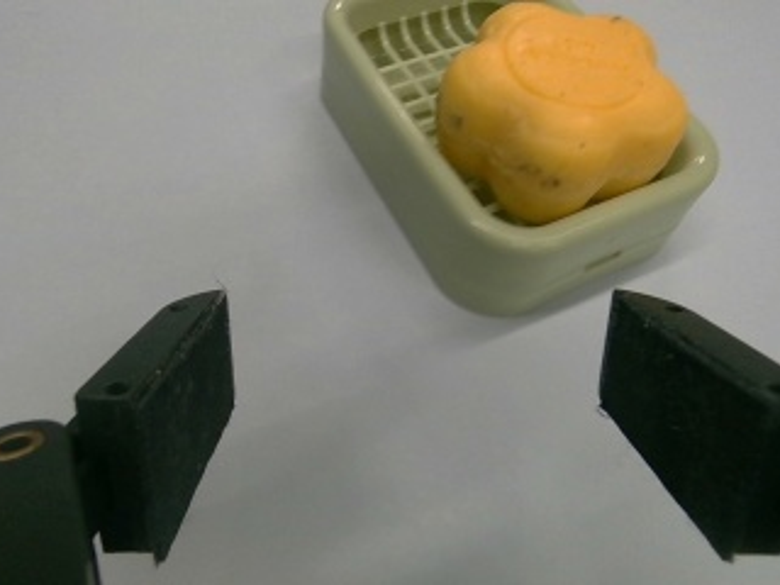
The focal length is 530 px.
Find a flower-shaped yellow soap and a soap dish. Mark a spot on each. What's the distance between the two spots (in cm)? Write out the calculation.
Flower-shaped yellow soap: pixel (564, 108), depth ≈ 12.8 cm
Soap dish: pixel (503, 264), depth ≈ 13.8 cm
Difference in the image plane ≈ 3.9 cm
Depth difference = 13.8 − 12.8 = 1.0 cm
Total distance = √(difference in the image plane² + depth difference²) = √(3.9² + 1.0²) = 4.0 cm
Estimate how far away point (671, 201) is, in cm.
14.4
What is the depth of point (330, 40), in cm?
17.4
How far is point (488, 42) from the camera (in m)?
0.140
